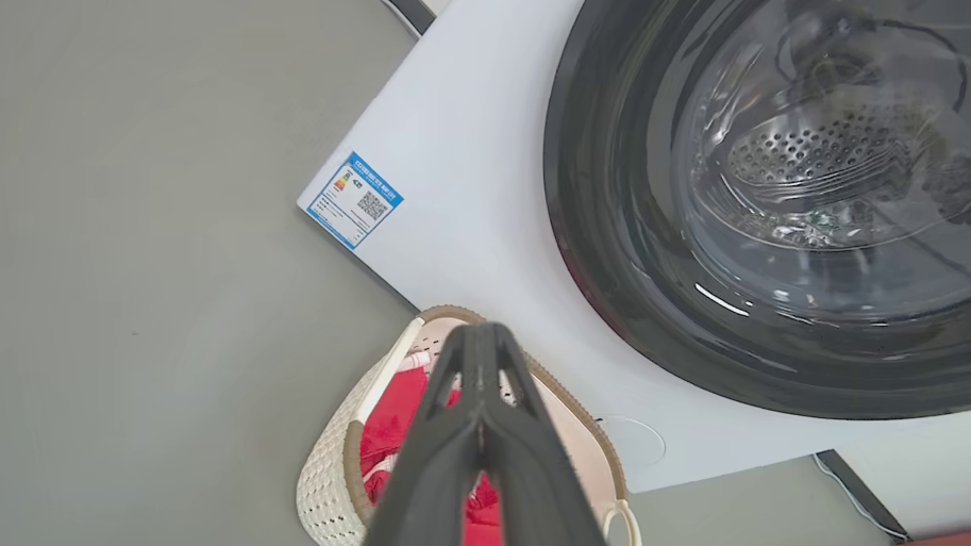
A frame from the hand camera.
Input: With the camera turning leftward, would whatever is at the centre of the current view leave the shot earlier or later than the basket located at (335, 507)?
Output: earlier
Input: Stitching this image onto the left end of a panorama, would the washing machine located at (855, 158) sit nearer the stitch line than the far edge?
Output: yes
